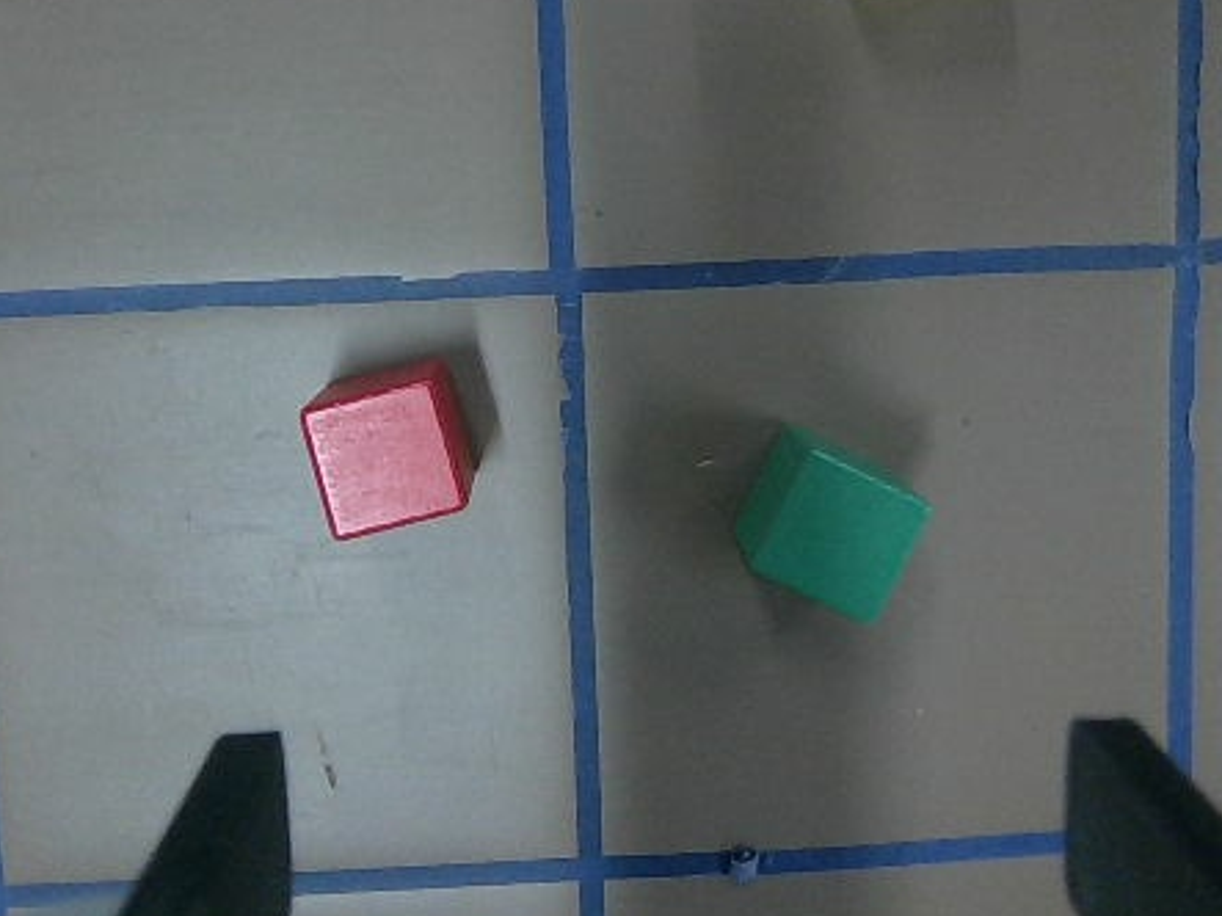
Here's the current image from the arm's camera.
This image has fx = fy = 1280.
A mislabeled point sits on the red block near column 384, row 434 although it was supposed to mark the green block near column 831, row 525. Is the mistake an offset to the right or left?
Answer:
left
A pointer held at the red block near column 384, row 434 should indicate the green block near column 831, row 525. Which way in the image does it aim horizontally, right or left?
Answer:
right
